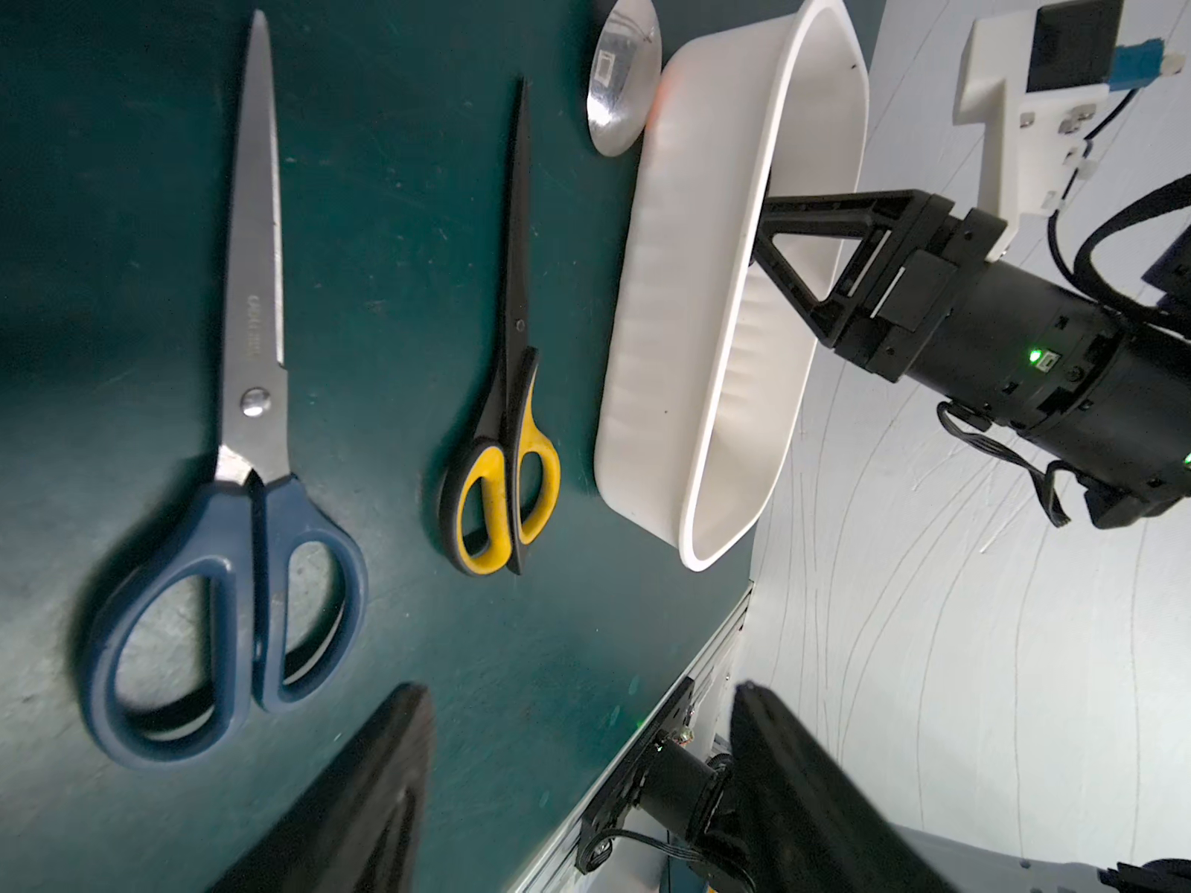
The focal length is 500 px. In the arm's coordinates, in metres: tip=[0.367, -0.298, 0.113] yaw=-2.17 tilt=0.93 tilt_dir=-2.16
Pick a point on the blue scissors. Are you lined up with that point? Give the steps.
Blue scissors: at (222, 547)
Spot straight below the gripper: (329, 532)
Error right in the picture ≈ -0.025 m
Error up in the picture ≈ 0.012 m, ignoring height (the point only appears below the landing spot because of the viewpoint)
Picture right, in the arm's axes = (cos(yaw), sin(yaw)) = (cos(-2.17), sin(-2.17)) = (-0.564, -0.826)
Picture up, in the arm's axes = (-sin(yaw), cos(yaw)) = (0.826, -0.564)
Move = error right × picture right + error up × picture up = -0.025 × (-0.564, -0.826) + 0.012 × (0.826, -0.564) = (0.024, 0.014) m
New position = tip + move = (0.367, -0.298) + (0.024, 0.014) = (0.391, -0.284) m
Length of the move = √(0.024² + 0.014²) = 0.028 m
Lined up (within 0.02 m)? 0.028 ≥ 0.02, so no
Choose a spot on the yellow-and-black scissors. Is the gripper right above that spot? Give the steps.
Yellow-and-black scissors: at (505, 435)
Spot straight below the gripper: (329, 532)
Error right in the picture ≈ 0.071 m
Error up in the picture ≈ 0.001 m
Picture right, in the arm's axes = (cos(yaw), sin(yaw)) = (cos(-2.17), sin(-2.17)) = (-0.564, -0.826)
Picture up, in the arm's axes = (-sin(yaw), cos(yaw)) = (0.826, -0.564)
Move = error right × picture right + error up × picture up = 0.071 × (-0.564, -0.826) + 0.001 × (0.826, -0.564) = (-0.039, -0.059) m
New position = tip + move = (0.367, -0.298) + (-0.039, -0.059) = (0.328, -0.357) m
Length of the move = √((-0.039)² + (-0.059)²) = 0.071 m
Lined up (within 0.02 m)? 0.071 ≥ 0.02, so no
